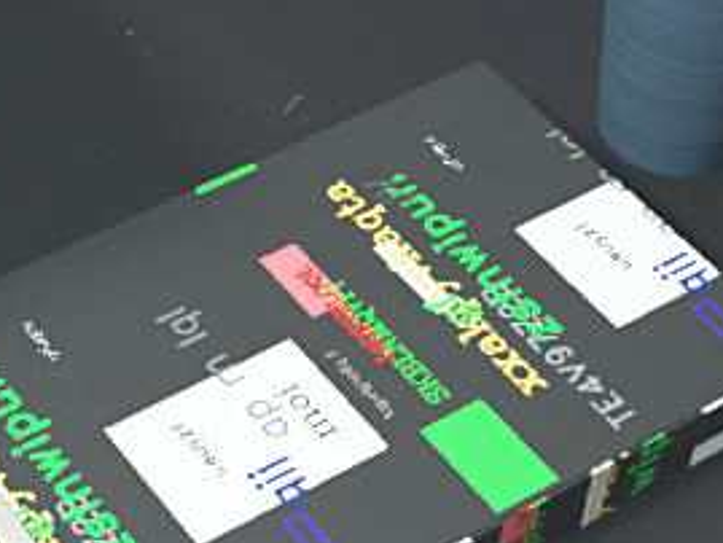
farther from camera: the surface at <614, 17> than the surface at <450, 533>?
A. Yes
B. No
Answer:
A.
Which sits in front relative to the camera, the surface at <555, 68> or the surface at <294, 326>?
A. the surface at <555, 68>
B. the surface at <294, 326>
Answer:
B.
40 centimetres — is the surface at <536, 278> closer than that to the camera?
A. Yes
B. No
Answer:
B.
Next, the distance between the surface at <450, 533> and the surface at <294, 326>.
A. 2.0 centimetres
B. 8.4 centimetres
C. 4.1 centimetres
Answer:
B.
